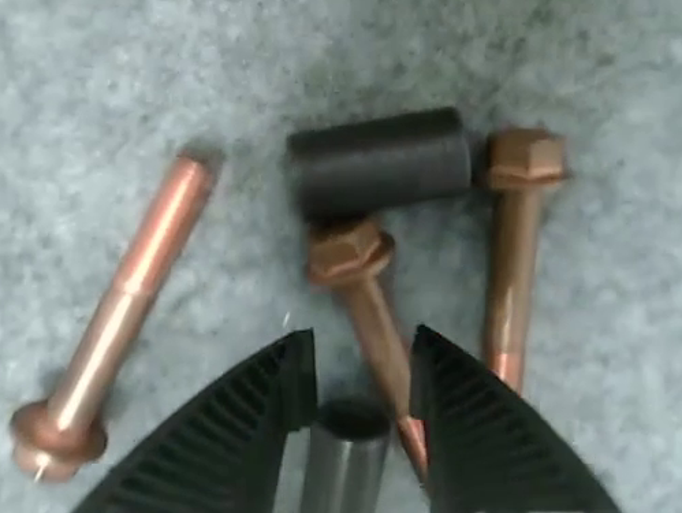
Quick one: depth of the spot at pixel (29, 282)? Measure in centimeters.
Its depth is about 13.6 cm.
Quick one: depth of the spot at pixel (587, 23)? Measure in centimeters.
Its depth is about 11.8 cm.
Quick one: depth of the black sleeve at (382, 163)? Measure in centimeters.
Its depth is about 11.3 cm.
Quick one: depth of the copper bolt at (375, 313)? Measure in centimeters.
Its depth is about 12.6 cm.
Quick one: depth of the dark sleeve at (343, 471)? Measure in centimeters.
Its depth is about 13.1 cm.
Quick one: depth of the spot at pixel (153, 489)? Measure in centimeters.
Its depth is about 8.6 cm.
